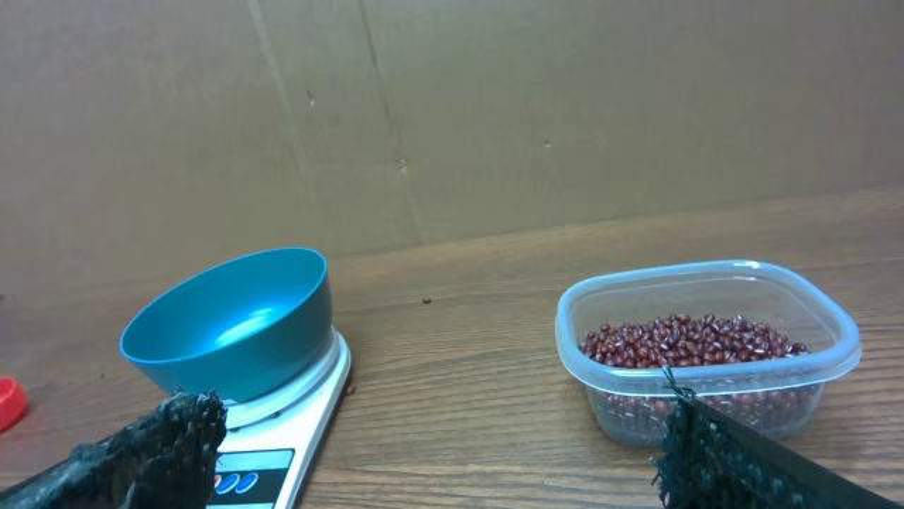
the blue bowl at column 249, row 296 left/right of gripper	left
lateral and vertical end effector move to the white scale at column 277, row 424	left: 131 millimetres; down: 192 millimetres
the blue bowl depth from viewpoint	455 millimetres
distance camera to the white scale	346 millimetres
